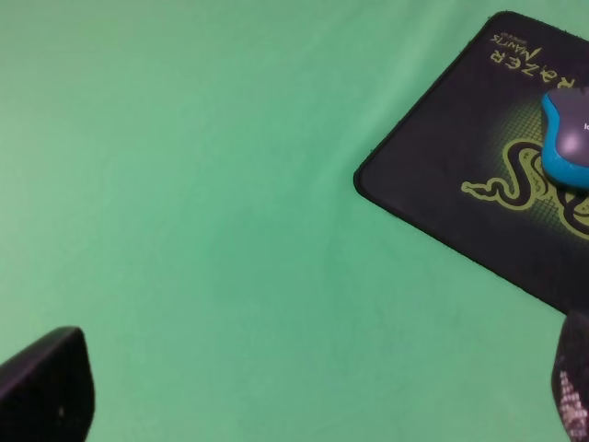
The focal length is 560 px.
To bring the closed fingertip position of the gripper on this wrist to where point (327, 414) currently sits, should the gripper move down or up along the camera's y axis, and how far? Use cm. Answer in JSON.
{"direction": "down", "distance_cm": 8.6}

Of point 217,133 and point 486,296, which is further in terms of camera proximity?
point 217,133

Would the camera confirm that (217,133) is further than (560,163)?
Yes

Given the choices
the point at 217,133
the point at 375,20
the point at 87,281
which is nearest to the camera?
the point at 87,281

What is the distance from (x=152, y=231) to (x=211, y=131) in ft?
0.336

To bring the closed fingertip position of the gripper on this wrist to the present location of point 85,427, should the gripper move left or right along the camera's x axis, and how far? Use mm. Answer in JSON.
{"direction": "left", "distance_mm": 36}

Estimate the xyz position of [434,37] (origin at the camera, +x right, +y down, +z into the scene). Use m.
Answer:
(0.123, -0.170, 0.512)

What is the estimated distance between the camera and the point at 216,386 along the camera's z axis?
0.350 metres

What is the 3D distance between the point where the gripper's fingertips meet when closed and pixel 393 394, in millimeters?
240

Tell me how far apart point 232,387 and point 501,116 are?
0.299 meters

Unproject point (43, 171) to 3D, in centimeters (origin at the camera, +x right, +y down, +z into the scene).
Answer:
(-20.1, -4.1, 44.3)

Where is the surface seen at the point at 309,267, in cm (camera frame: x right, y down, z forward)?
(0.7, 3.1, 39.2)

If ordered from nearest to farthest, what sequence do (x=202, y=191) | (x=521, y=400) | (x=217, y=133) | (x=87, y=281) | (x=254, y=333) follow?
1. (x=521, y=400)
2. (x=254, y=333)
3. (x=87, y=281)
4. (x=202, y=191)
5. (x=217, y=133)

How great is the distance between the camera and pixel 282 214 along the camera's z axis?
1.364 ft

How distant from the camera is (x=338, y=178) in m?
0.432

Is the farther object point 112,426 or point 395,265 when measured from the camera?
point 395,265

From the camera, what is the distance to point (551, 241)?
397 mm

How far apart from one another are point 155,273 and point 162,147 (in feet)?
0.376

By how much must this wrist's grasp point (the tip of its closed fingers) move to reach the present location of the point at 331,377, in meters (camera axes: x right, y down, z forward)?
(0.017, 0.066, 0.228)

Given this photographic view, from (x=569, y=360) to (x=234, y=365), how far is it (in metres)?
0.279

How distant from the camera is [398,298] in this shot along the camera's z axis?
0.378 metres

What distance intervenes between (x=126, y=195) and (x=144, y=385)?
0.335m

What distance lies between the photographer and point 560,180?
408mm

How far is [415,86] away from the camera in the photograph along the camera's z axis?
48.0 centimetres

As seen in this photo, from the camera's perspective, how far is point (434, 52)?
19.74 inches

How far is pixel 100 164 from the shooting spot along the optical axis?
0.445 metres

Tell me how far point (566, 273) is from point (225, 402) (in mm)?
243
